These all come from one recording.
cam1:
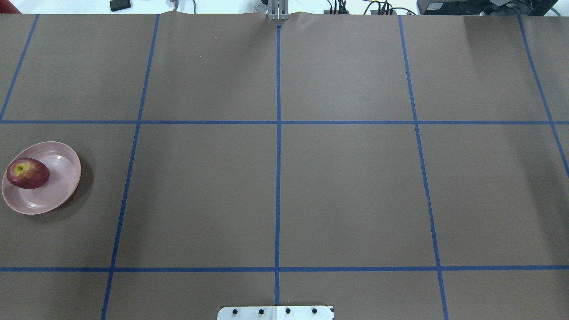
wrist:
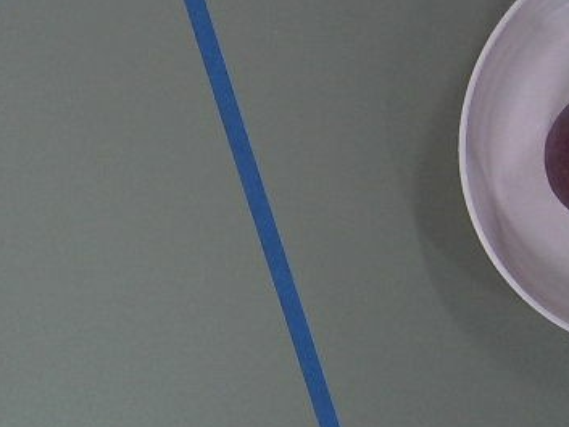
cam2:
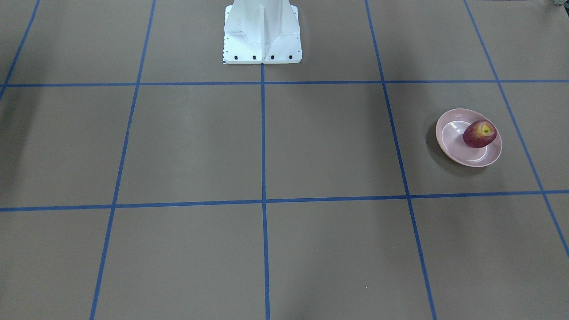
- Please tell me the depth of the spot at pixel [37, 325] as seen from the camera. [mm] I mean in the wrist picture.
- The range from the camera to the spot at pixel [37, 325] is 379 mm.
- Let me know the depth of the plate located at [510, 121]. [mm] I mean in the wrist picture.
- Relative to the camera, the plate located at [510, 121] sits at a depth of 374 mm.
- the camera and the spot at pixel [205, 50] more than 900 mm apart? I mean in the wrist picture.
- No
